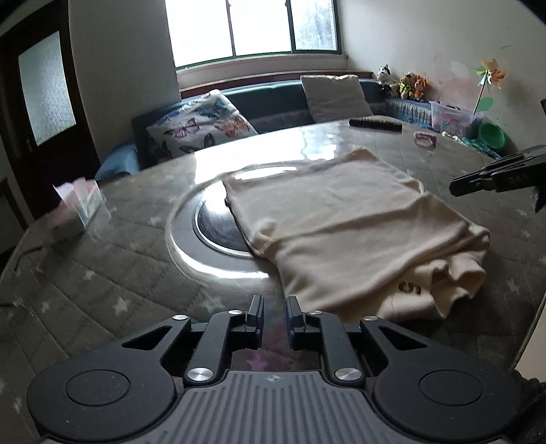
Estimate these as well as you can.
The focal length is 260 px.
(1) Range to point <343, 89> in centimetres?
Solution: 181 cm
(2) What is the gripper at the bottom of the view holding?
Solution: It doesn't appear to be holding anything.
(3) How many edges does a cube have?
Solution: Twelve.
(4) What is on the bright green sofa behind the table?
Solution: The sofa is dark blue, not green; it has cushions on it.
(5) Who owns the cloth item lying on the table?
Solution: The photo can't show that.
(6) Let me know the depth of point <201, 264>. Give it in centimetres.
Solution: 27 cm
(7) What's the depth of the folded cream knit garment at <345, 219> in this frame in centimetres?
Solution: 30 cm
